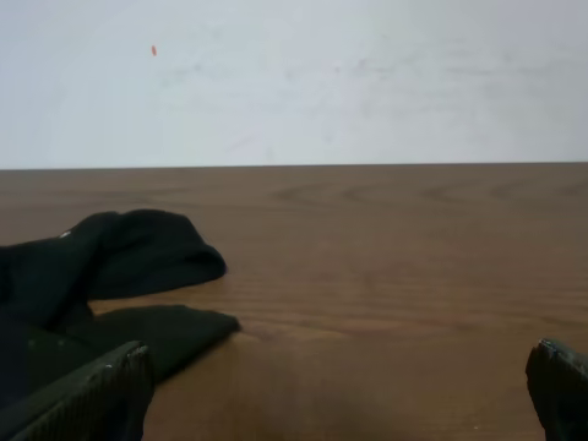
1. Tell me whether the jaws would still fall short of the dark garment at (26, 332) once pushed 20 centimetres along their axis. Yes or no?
no
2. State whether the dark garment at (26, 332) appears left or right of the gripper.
The answer is left.
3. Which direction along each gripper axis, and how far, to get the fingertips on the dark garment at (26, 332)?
Go 19.9 centimetres left, 10.0 centimetres down and 12.0 centimetres forward.
